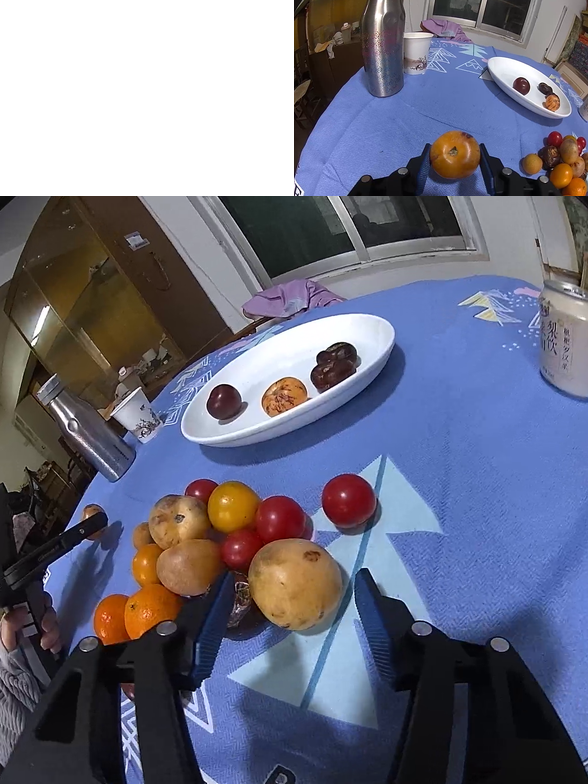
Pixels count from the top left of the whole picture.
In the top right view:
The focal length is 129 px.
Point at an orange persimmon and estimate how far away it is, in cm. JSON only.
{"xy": [455, 157], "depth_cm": 9.7}
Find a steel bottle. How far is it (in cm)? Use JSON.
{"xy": [384, 38], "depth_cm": 13.1}
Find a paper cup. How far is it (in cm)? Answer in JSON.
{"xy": [417, 52], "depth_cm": 21.9}
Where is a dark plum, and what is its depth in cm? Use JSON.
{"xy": [521, 85], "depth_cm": 22.7}
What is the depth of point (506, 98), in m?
0.25
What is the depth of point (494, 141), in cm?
17.1
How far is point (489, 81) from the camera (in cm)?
28.6
